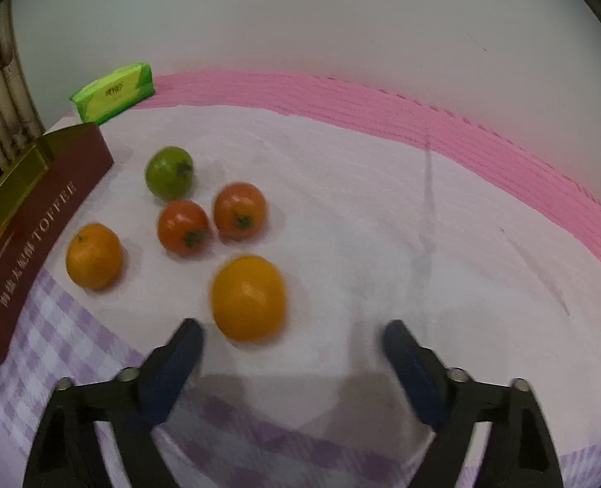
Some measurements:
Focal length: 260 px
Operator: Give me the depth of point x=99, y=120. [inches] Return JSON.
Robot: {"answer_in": 10.4}
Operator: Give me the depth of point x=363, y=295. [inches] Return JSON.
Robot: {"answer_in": 5.2}
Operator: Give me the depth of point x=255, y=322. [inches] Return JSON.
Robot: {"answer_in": 4.0}
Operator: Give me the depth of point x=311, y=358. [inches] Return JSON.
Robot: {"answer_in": 4.5}
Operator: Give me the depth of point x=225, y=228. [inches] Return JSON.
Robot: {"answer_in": 5.4}
